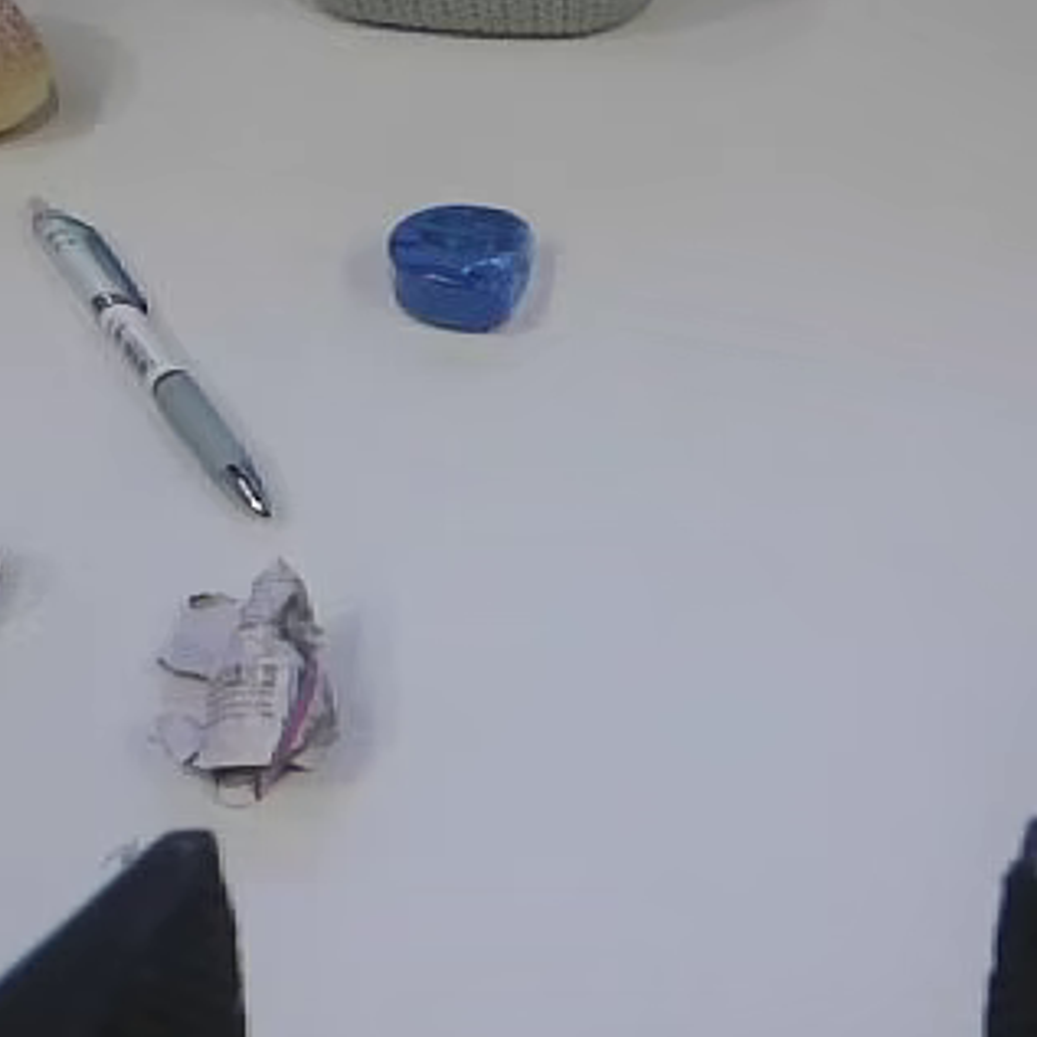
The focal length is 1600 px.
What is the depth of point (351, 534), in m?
0.418
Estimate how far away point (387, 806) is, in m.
0.369
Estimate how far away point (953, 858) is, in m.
0.361
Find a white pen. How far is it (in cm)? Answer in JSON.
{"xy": [76, 250], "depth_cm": 47.2}
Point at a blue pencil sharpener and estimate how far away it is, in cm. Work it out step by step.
Location: (462, 253)
Opposite edges: (394, 268), (531, 268)
Apparent size = 531 - 394 = 137 px
Real size ≈ 3.9 cm
Distance = focal length × real size / apparent size = 1600 × 3.9 / 137 = 45.5 cm
